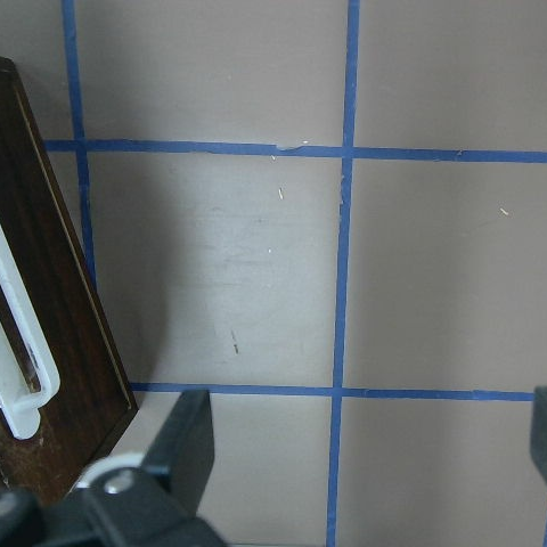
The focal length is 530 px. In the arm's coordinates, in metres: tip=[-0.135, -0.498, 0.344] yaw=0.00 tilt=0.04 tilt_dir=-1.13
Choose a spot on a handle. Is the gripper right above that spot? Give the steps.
Handle: at (18, 403)
Going straight down, the gripper lands at: (347, 225)
Error right in the picture ≈ -0.223 m
Error up in the picture ≈ -0.090 m
Picture right, in the arm's axes = (cos(yaw), sin(yaw)) = (cos(0.00), sin(0.00)) = (1.000, 0.000)
Picture up, in the arm's axes = (-sin(yaw), cos(yaw)) = (0.000, 1.000)
Move = error right · picture right + error up · picture up = -0.223 · (1.000, 0.000) + (-0.090) · (0.000, 1.000) = (-0.223, -0.090) m
New position = tip + move = (-0.135, -0.498) + (-0.223, -0.090) = (-0.358, -0.588) m
Distance to move = √((-0.223)² + (-0.090)²) = 0.240 m
Lined up (within 0.02 m)? 0.240 ≥ 0.02, so no
